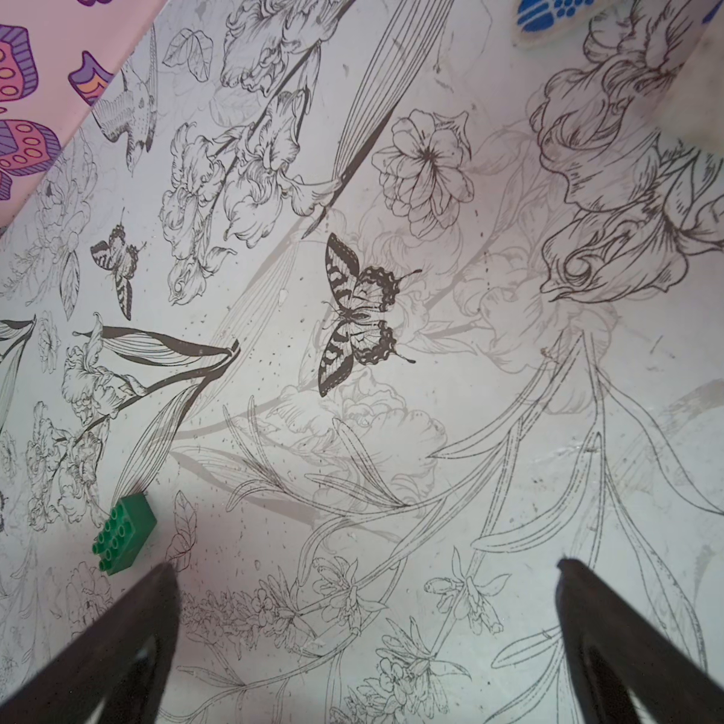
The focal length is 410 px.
Hey, how wide's the green brick @ <120, 539>? Reply in plain English.
1.4 inches
What depth does the camera see the green brick @ <120, 539> at? Reply in plain English.
The camera is 13.3 inches from the green brick @ <120, 539>.
